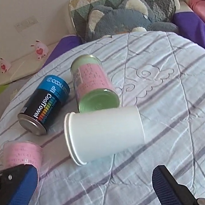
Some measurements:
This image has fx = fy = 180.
Of the white paper cup at <104, 133> and the glossy metal can at <44, 105>, which one is farther from the camera? glossy metal can
Let's figure out how wide the glossy metal can at <44, 105> is. (in centimeters) Round it. Leave out the unit. 6
how long is the glossy metal can at <44, 105>
(in centimeters) Round it. Leave out the unit. 12
